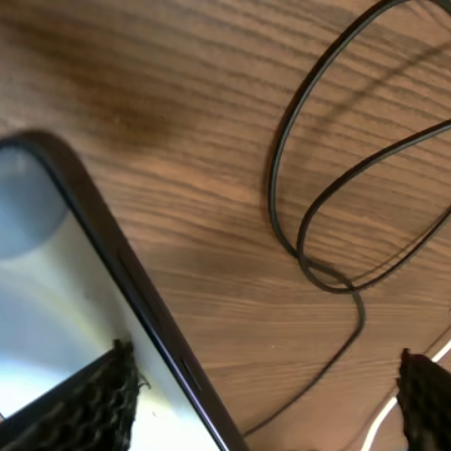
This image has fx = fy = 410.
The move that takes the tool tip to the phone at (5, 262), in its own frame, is 6 centimetres left, 3 centimetres up and 0 centimetres forward.
